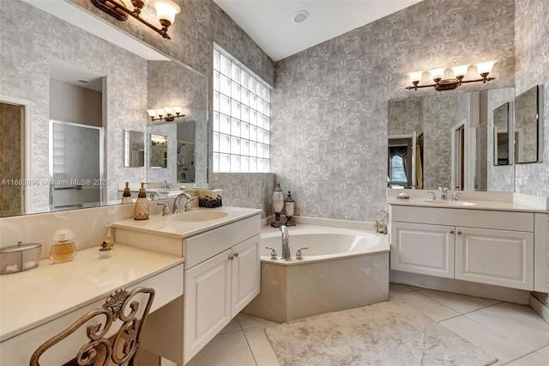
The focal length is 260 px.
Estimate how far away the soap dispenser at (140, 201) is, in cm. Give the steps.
Edges: (141, 182), (141, 220)
True span ≈ 22.7 cm
Span in pixels = 220 − 182 = 38 px
Distance = focal length × true span / span in pixels = 260 × 22.7 / 38 = 155.3 cm
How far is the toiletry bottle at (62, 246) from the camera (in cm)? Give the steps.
Edges: (62, 229), (62, 262)
True span ≈ 14.3 cm
Span in pixels = 262 − 229 = 33 px
Distance = focal length × true span / span in pixels = 260 × 14.3 / 33 = 112.7 cm
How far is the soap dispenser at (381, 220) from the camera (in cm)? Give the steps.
Edges: (382, 210), (382, 234)
True span ≈ 27.0 cm
Span in pixels = 234 − 210 = 24 px
Distance = focal length × true span / span in pixels = 260 × 27.0 / 24 = 292.5 cm
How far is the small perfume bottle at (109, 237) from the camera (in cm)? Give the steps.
Edges: (107, 226), (111, 248)
True span ≈ 11.5 cm
Span in pixels = √((111 − 107)² + (248 − 226)²) = 22 px
Distance = focal length × true span / span in pixels = 260 × 11.5 / 22 = 135.9 cm
